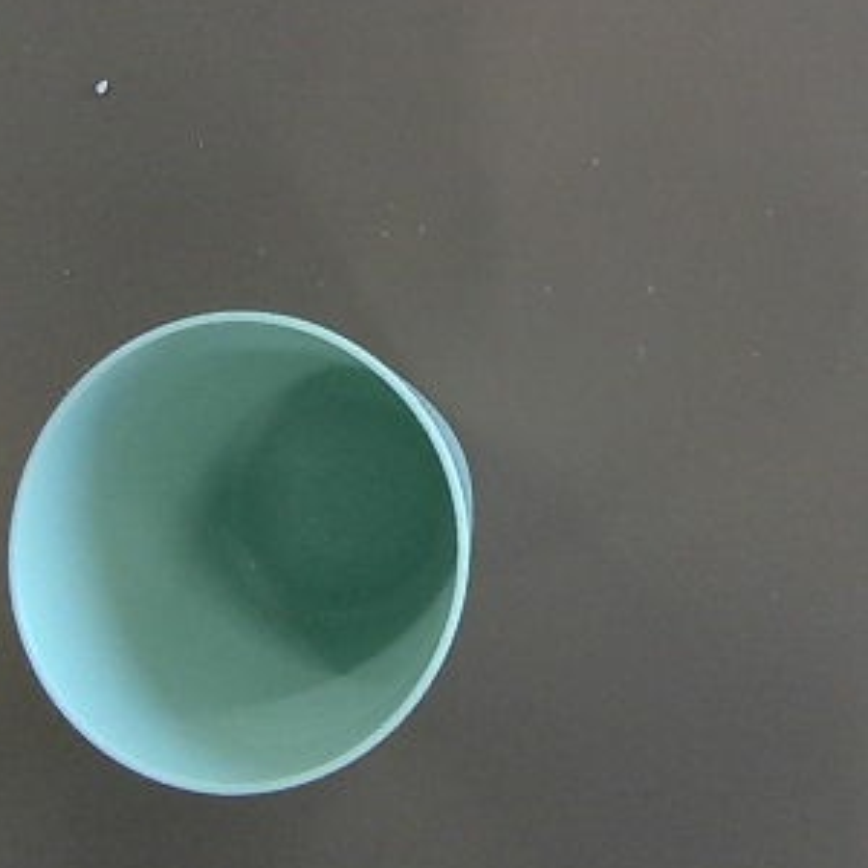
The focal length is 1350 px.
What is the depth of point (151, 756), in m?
0.217
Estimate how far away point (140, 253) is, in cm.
30.5
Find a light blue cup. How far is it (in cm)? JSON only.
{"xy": [244, 513], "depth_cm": 29.7}
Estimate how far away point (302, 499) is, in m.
0.297
